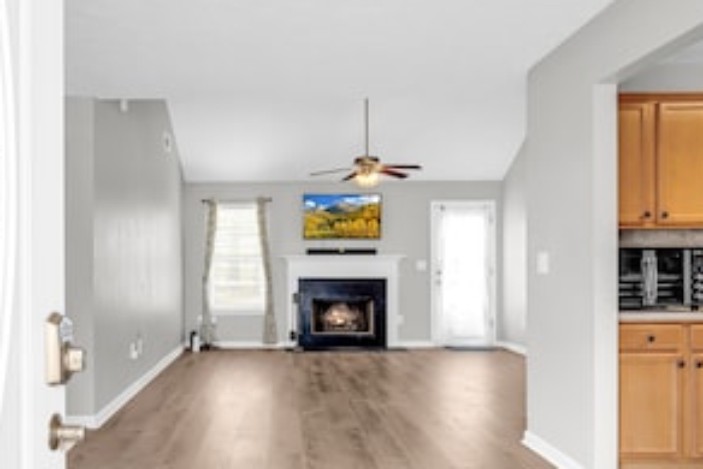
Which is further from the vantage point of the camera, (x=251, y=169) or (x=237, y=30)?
(x=251, y=169)

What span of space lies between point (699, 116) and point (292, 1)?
2443 mm

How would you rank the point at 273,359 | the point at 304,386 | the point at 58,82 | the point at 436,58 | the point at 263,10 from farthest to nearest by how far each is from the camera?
1. the point at 273,359
2. the point at 304,386
3. the point at 436,58
4. the point at 263,10
5. the point at 58,82

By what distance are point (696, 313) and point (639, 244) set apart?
785 millimetres

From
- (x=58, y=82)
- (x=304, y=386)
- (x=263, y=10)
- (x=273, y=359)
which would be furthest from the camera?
(x=273, y=359)

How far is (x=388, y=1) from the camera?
3.64 metres

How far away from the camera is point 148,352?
272 inches

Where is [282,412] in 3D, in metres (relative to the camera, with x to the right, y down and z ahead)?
(-0.55, 1.38, 5.63)

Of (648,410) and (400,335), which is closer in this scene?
(648,410)

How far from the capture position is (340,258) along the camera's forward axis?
987 centimetres

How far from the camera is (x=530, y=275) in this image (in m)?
4.76

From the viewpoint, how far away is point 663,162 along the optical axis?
4470mm

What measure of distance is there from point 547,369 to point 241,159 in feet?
18.8

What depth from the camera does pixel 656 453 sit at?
406 centimetres

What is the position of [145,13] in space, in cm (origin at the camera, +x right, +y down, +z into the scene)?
(-105, -111, 370)

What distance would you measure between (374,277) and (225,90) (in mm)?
5163

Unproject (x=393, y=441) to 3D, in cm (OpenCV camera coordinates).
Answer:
(25, 134, 477)

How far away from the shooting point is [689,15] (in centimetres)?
313

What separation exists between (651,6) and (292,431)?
3271 mm

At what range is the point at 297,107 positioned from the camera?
784cm

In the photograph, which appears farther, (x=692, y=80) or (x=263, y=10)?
(x=692, y=80)

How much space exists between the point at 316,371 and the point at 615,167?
186 inches

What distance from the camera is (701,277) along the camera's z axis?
4845mm
